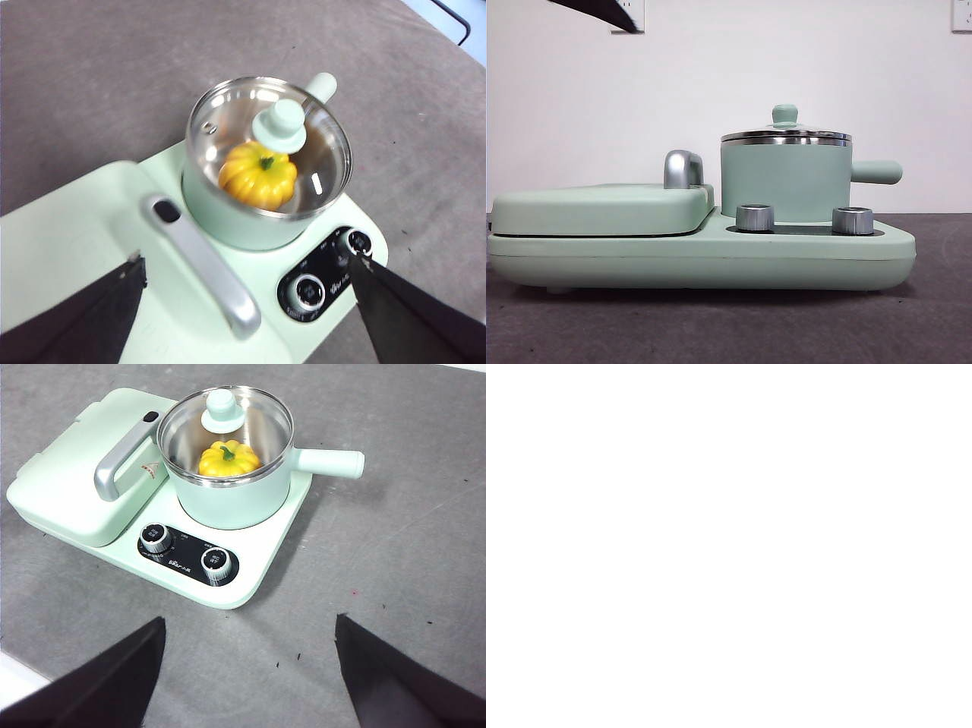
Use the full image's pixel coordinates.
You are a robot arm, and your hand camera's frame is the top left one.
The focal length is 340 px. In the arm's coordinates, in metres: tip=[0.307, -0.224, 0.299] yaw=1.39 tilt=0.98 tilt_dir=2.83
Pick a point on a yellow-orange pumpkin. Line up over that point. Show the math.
Yellow-orange pumpkin: pixel (259, 173)
Going straight down, the gripper lands at: (206, 352)
Gap right in the picture ≈ 0.036 m
Gap up in the picture ≈ 0.148 m
Picture right, in the arm's axes = (cos(yaw), sin(yaw)) = (cos(1.39), sin(1.39)) = (0.180, 0.984)
Picture up, in the arm's axes = (-sin(yaw), cos(yaw)) = (-0.984, 0.180)
Move = gap right × picture right + gap up × picture up = 0.036 × (0.180, 0.984) + 0.148 × (-0.984, 0.180) = (-0.139, 0.062) m
Target = tip + move = (0.307, -0.224) + (-0.139, 0.062) = (0.168, -0.162) m
Length of the move = √((-0.139)² + 0.062²) = 0.152 m
Already lined up (within 0.02 m)? 0.152 ≥ 0.02, so no
